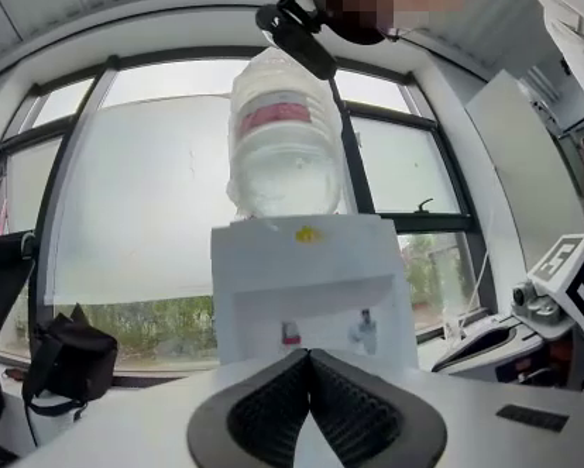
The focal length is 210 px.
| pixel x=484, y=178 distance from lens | 1094 mm |
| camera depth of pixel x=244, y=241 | 288 mm |
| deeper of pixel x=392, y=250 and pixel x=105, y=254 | Pixel x=105, y=254 |
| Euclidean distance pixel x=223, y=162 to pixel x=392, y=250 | 1013 mm |
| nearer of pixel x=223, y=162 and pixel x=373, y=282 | Pixel x=373, y=282 |
